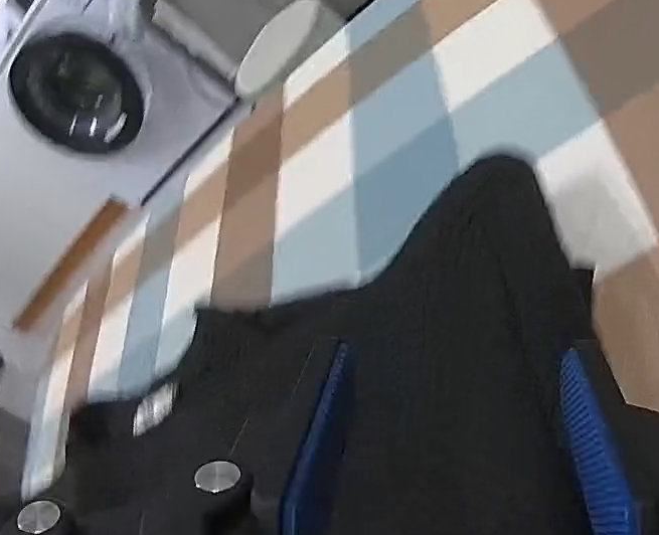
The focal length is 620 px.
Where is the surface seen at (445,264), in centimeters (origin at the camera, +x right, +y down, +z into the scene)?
(4.5, -0.1, 23.6)

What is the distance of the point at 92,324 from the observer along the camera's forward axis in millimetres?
594

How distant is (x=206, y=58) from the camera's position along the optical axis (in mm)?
1831

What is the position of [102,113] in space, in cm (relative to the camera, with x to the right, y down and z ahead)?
(-81.5, -51.3, 202.3)

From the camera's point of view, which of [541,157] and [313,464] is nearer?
[313,464]

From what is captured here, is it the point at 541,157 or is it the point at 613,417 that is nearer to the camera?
the point at 613,417

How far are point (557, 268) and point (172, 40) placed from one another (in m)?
1.852

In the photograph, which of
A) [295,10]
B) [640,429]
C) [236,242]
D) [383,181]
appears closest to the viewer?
[640,429]

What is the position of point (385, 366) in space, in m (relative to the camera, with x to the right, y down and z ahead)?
(0.021, 0.039, 0.239)

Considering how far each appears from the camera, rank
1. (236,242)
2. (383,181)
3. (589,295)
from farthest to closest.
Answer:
1. (236,242)
2. (383,181)
3. (589,295)

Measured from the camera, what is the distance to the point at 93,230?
2469 mm

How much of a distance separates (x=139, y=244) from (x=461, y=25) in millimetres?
379

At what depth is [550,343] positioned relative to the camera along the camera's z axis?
0.182 m

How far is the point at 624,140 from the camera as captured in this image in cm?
21.7

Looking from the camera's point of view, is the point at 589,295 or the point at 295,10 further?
the point at 295,10

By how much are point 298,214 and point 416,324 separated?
0.531ft

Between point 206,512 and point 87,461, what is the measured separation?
0.387 meters

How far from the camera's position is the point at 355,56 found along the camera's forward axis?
425 millimetres

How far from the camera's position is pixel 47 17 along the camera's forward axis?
68.78 inches

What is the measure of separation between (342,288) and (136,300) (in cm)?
28.7

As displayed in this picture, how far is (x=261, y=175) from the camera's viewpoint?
0.444m

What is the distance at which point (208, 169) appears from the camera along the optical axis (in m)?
0.534

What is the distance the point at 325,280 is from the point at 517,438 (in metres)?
0.164
